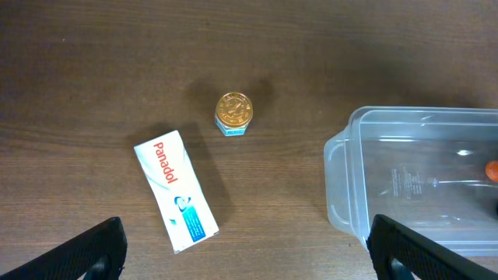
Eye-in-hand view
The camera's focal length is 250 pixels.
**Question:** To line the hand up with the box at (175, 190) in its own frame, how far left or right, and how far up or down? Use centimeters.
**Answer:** Left 7.8 cm / down 9.2 cm

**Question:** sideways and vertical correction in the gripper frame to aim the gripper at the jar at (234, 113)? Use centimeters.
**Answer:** Left 1.7 cm / down 2.1 cm

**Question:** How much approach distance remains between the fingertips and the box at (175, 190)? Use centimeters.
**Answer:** 14.4 cm

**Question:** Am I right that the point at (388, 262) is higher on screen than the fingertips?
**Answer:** No

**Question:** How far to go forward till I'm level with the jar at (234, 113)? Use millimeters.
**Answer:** 186 mm

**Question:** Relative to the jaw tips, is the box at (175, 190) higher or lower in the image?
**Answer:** Higher

